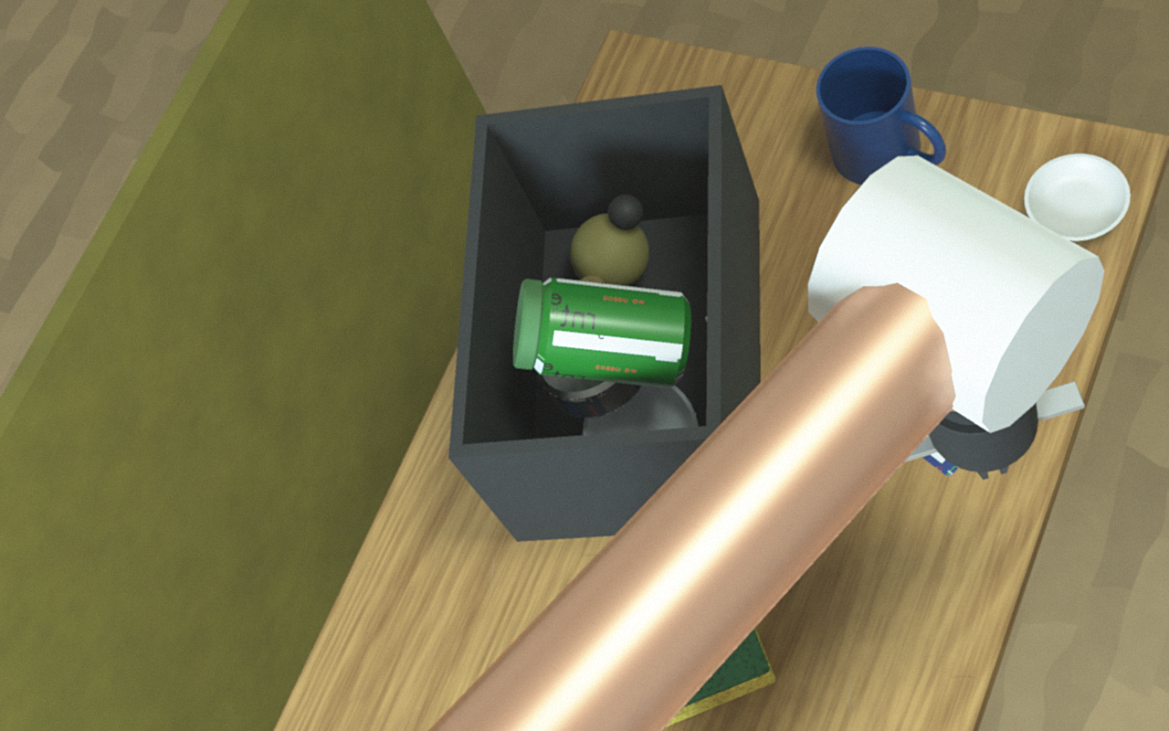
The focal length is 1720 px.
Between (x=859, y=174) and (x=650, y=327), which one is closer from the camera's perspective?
(x=650, y=327)

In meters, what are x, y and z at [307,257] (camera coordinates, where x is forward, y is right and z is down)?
(1.640, -0.265, -0.103)

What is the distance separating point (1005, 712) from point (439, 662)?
0.985m

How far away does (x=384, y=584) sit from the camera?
140.3 cm

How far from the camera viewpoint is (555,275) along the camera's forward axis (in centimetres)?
149.1

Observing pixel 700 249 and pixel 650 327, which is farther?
pixel 700 249

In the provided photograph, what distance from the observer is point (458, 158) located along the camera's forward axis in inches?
72.93

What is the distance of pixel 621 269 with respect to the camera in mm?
1418

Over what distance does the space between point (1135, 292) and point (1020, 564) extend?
1.131 meters

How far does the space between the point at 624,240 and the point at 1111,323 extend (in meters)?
0.393

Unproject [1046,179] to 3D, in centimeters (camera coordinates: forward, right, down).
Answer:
(140.0, 37.7, -15.2)

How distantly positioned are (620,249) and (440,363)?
560 mm

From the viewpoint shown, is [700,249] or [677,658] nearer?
[677,658]

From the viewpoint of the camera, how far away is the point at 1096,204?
4.542ft

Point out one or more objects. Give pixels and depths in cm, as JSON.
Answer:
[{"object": "mug", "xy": [867, 97], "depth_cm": 146.1}, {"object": "ball", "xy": [609, 252], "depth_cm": 141.3}]

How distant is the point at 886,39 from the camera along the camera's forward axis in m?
2.585

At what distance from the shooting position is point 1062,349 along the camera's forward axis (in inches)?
36.21

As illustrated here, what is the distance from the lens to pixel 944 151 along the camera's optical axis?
1.388 meters
